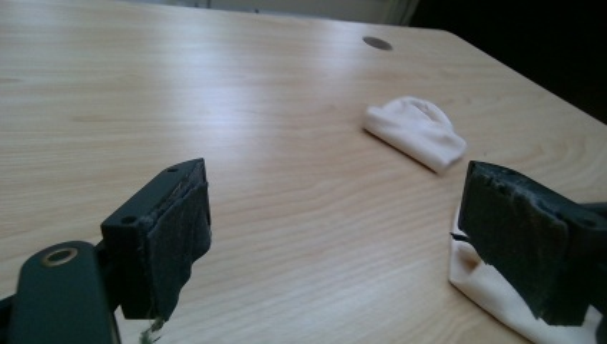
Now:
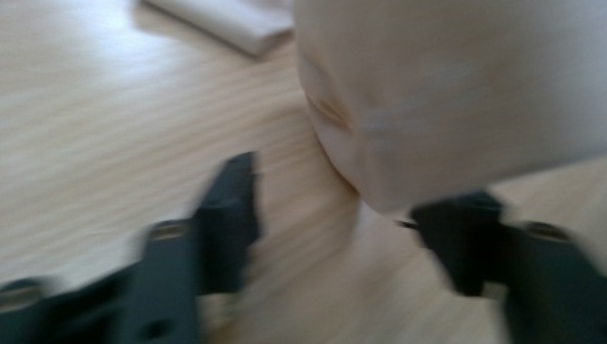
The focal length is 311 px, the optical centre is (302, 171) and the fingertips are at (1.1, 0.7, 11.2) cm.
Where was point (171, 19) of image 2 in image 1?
[383, 144]
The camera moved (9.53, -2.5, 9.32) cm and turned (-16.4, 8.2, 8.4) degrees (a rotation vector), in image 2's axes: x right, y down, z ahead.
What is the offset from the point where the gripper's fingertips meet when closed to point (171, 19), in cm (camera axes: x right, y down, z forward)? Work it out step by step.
In image 1: (383, 144)
Lens distortion: small
With the camera's turn undone = (383, 144) rotated by (16.4, -8.2, -8.4) degrees = (329, 42)
Disparity in x = 329 - 171 = 158 px
Pixels from centre = 329 - 302 = 27 px
Depth = (focal length * move right - pixels from centre * move ahead) / disparity = (311 * 9.53 - 27 * 9.32) / 158 = (2963.83 - 251.64) / 158 = 2712.19 / 158 = 17.2 cm
Right of the camera = (x - centre x) * depth / focal length = (171 - 302) * 17.2 / 311 = -7.2 cm
Down from the camera = (y - centre y) * depth / focal length = (19 - 171) * 17.2 / 311 = -8.4 cm
From the fingertips = (right, down, depth) - fingertips = (-7.2, -8.4, 17.2) - (1.1, 0.7, 11.2) = (-8.3, -9.1, 6.0) cm
Would closing now pinch that exact spot? no
